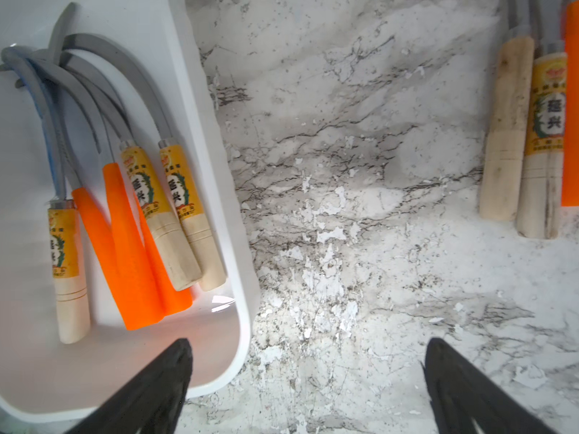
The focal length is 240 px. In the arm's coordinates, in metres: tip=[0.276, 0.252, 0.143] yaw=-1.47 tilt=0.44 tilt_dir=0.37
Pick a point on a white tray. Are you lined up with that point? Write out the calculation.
White tray: pixel (48, 380)
Spot straight below the gripper: (321, 267)
Error right in the picture ~ -0.241 m
Error up in the picture ~ -0.093 m
Picture right, in the arm's axes = (cos(yaw), sin(yaw)) = (cos(-1.47), sin(-1.47)) = (0.101, -0.995)
Picture up, in the arm's axes = (-sin(yaw), cos(yaw)) = (0.995, 0.101)
Move = error right * picture right + error up * picture up = -0.241 * (0.101, -0.995) + (-0.093) * (0.995, 0.101) = (-0.117, 0.230) m
Target = tip + move = (0.276, 0.252) + (-0.117, 0.230) = (0.159, 0.482) m
Distance to move = sqrt((-0.117)**2 + 0.230**2) = 0.258 m
Lined up (within 0.02 m)? 0.258 >= 0.02, so no
